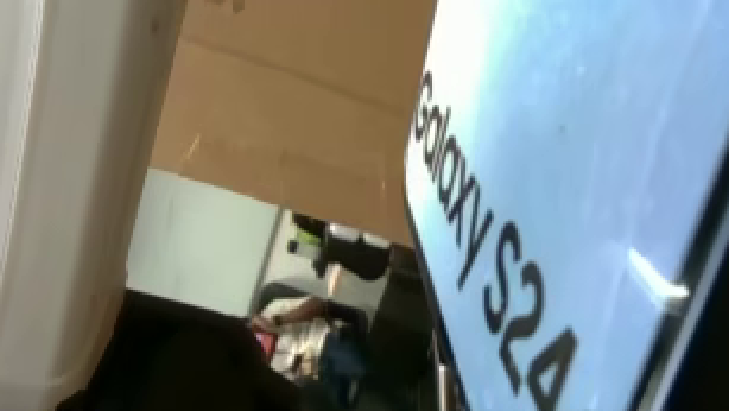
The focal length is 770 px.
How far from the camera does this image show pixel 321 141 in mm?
933

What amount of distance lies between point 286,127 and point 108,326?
2.234 feet

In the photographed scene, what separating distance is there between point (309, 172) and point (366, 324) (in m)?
2.60

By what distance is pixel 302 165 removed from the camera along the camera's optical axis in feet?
3.09

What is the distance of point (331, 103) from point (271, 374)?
2.060 ft

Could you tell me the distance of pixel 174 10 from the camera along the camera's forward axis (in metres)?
0.22

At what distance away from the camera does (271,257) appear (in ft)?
14.05

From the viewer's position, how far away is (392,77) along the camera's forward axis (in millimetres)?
910

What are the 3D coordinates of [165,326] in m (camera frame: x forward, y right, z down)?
(0.306, -0.075, 0.046)

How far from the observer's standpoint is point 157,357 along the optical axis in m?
0.29

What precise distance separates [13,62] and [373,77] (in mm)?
718

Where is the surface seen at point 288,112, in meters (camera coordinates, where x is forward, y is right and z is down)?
(0.928, -0.085, -0.108)

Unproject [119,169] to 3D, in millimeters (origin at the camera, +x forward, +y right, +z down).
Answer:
(231, -68, -10)

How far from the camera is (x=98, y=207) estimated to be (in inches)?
9.14

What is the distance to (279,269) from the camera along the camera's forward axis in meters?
4.30

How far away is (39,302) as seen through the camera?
0.791 feet
